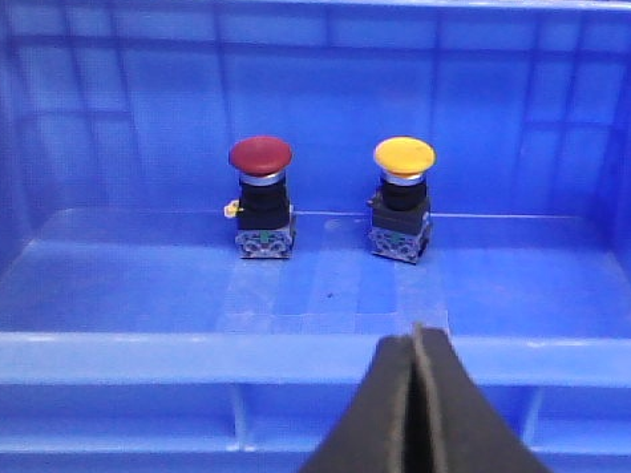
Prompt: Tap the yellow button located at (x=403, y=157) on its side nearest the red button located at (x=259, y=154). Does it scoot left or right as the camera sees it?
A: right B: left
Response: A

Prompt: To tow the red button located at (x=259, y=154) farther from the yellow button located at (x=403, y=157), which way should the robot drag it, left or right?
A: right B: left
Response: B

